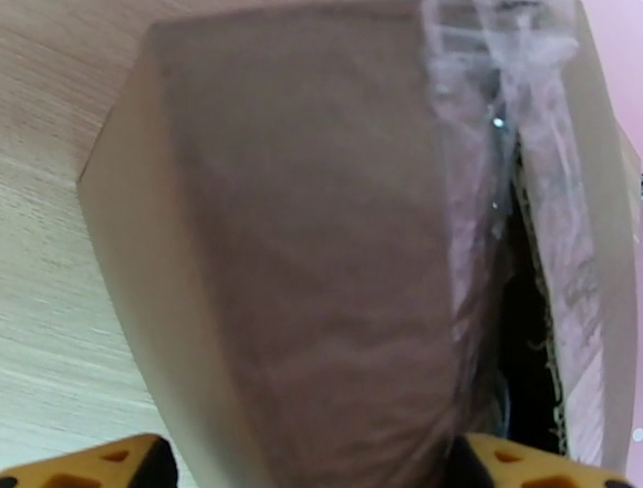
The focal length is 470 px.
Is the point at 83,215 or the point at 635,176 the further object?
the point at 635,176

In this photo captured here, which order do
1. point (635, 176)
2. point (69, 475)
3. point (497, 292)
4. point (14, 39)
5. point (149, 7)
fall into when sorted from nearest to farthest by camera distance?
point (69, 475) → point (497, 292) → point (14, 39) → point (149, 7) → point (635, 176)

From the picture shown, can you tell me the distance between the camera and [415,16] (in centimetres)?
7.4

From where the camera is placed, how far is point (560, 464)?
7.2 centimetres

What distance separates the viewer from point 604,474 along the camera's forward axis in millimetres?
65

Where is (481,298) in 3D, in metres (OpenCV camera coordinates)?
(0.031, 0.011, 0.086)

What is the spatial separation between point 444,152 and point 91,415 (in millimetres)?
191

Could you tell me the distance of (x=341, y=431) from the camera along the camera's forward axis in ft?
0.24

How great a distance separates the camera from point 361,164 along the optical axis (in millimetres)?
72

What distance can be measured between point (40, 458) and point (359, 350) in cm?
18.5

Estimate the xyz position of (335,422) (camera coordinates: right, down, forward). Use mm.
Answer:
(3, 30, 74)

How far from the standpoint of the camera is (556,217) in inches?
3.41

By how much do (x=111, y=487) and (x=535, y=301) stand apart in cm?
8.7

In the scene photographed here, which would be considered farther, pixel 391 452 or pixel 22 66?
pixel 22 66

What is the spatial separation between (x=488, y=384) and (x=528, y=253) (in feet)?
0.10

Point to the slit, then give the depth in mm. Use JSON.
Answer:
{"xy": [521, 352], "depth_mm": 91}

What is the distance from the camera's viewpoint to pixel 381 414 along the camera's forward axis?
0.08 metres

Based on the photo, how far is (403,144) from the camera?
7.5 centimetres
